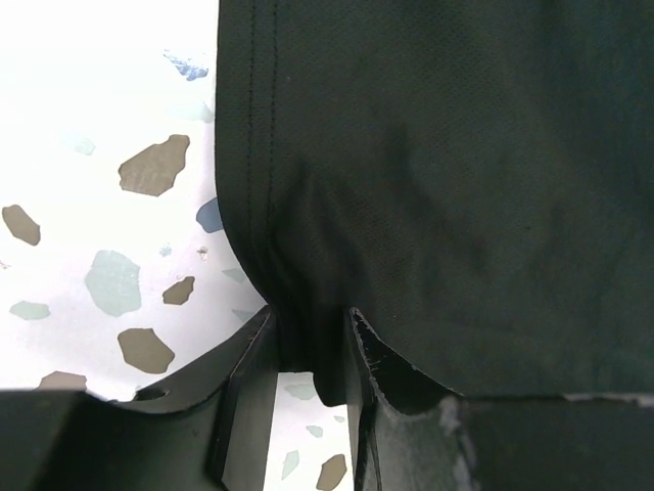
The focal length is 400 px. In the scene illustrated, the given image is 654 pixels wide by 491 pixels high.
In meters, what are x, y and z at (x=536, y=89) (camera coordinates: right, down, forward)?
(0.075, -0.059, 0.145)

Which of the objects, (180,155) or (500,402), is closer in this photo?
(500,402)

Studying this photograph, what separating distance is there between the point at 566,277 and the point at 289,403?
127mm

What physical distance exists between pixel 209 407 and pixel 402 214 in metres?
0.104

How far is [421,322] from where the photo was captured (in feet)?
0.523

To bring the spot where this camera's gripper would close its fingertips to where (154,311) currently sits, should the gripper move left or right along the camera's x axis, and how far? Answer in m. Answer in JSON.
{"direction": "left", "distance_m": 0.056}

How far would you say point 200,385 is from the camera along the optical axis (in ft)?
0.252

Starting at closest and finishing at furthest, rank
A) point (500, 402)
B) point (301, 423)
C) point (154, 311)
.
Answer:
point (500, 402)
point (154, 311)
point (301, 423)

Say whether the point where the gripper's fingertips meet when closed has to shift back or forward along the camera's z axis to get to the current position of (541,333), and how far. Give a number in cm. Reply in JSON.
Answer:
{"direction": "forward", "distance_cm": 2.4}

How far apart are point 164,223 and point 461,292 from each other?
4.50 inches

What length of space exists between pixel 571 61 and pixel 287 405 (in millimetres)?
171

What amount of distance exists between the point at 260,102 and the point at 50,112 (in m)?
0.063

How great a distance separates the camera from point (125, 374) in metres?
0.145

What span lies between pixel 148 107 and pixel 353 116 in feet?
0.217

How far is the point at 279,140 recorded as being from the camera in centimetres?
13.3

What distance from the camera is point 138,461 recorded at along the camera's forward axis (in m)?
0.045

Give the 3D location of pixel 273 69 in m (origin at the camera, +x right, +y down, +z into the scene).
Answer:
(-0.019, -0.058, 0.127)

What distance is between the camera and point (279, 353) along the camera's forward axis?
0.142m

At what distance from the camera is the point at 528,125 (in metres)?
0.148

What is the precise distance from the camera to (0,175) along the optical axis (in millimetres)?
121

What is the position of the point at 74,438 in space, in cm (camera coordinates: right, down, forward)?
(-2.2, 1.6, 3.4)

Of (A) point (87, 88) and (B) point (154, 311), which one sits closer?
(A) point (87, 88)

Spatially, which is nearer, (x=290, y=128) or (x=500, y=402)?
(x=500, y=402)

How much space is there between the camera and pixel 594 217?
163 millimetres

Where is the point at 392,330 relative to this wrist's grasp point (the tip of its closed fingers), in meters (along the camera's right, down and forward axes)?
(0.032, 0.008, 0.009)

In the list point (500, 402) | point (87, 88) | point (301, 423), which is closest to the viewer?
point (500, 402)

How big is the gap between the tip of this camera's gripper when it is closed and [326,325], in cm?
0.8
